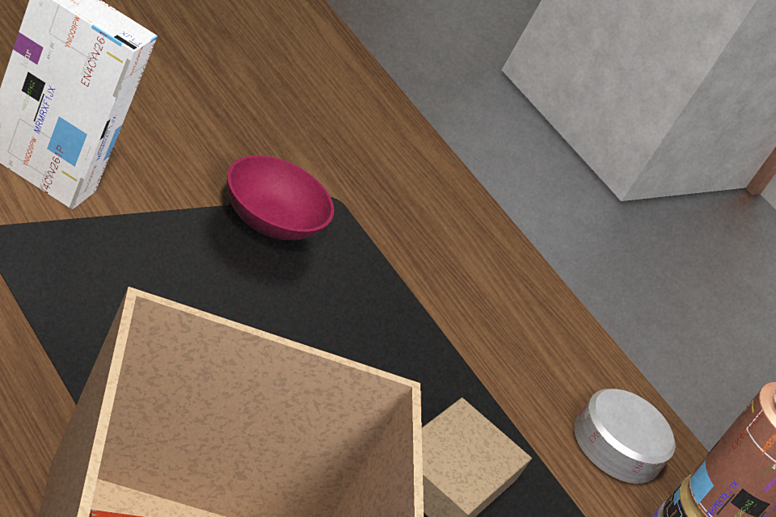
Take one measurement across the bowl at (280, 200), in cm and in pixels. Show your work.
Actual size ≈ 9.9 cm
Opposite edges: (228, 174), (328, 224)
Size in pixels = sqrt((328 - 228)^2 + (224 - 174)^2) = 112 px
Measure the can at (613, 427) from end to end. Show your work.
Actual size ≈ 8.3 cm
Opposite edges: (585, 406), (664, 465)
Size in pixels = sqrt((664 - 585)^2 + (465 - 406)^2) = 99 px
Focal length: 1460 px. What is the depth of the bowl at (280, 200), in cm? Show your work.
Depth = focal length * actual size / size in pixels = 1460 * 9.9 / 112 = 129.1 cm
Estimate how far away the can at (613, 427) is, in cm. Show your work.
Depth = focal length * actual size / size in pixels = 1460 * 8.3 / 99 = 122.4 cm
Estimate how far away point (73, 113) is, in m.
1.17
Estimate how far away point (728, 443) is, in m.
1.13
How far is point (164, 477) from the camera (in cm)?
100.4
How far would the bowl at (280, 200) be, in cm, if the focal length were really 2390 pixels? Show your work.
Depth = focal length * actual size / size in pixels = 2390 * 9.9 / 112 = 211.3 cm
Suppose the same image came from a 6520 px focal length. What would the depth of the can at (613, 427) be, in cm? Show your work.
Depth = focal length * actual size / size in pixels = 6520 * 8.3 / 99 = 546.6 cm
